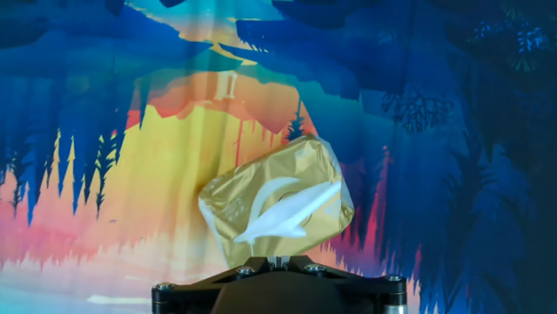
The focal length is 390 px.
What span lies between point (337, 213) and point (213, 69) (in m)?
0.188

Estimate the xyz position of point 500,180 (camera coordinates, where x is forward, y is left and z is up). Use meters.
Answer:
(0.417, -0.231, -0.018)

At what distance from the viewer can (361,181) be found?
41.1 cm

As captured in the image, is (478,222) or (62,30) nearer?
(62,30)

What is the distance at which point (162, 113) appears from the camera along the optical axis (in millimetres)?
400

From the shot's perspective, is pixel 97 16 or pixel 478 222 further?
pixel 478 222

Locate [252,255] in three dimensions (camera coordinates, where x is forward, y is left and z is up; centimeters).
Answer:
(35.6, 2.6, -8.4)

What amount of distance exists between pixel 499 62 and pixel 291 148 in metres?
0.238

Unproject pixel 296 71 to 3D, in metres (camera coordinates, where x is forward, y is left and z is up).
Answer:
(0.402, -0.015, 0.093)

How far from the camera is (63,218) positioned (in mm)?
405

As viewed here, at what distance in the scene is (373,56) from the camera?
0.404 m

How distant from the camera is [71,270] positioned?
408 mm

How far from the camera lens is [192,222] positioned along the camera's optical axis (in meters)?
0.407

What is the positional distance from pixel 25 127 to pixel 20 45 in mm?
82

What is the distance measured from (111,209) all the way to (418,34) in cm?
36.2

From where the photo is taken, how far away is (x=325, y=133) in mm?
407

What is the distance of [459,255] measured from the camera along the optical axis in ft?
1.382

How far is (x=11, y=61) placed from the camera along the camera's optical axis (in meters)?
0.393

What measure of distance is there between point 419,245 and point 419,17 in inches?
9.29

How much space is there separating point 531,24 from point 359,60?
0.183m
